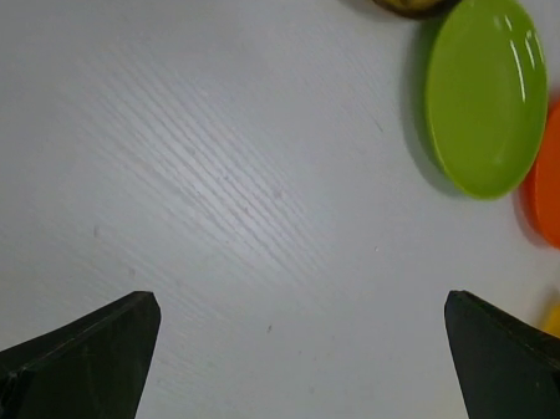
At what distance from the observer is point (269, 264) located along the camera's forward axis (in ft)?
0.920

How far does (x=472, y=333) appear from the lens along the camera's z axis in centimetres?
12.1

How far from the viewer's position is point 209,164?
0.255 metres

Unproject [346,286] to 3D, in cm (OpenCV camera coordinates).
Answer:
(4.4, 5.1, 31.4)

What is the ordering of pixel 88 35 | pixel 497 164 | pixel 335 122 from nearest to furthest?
pixel 88 35 → pixel 335 122 → pixel 497 164

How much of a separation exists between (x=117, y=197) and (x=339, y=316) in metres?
0.159

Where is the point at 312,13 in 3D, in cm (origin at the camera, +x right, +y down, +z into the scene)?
(1.9, -11.0, 28.2)

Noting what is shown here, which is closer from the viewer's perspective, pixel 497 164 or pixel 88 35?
pixel 88 35

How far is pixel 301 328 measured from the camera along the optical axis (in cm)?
29.7

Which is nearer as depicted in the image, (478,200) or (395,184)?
(395,184)

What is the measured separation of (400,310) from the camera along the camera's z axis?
34.5 cm

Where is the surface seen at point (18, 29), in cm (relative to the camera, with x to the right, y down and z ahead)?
(-10.4, -7.1, 20.7)

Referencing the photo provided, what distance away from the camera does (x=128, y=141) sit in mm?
233

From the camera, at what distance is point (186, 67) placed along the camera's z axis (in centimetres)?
24.5

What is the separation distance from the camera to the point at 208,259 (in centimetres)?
25.9

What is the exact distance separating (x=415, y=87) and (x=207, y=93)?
153 mm

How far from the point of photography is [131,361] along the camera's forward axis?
13.1 centimetres

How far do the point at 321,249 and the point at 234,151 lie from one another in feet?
0.273

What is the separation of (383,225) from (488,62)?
0.153 metres

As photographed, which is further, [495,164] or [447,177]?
[495,164]

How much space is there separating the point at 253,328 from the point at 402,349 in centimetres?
13.4

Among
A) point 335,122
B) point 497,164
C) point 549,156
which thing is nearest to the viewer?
point 335,122

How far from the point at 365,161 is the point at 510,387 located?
0.748ft
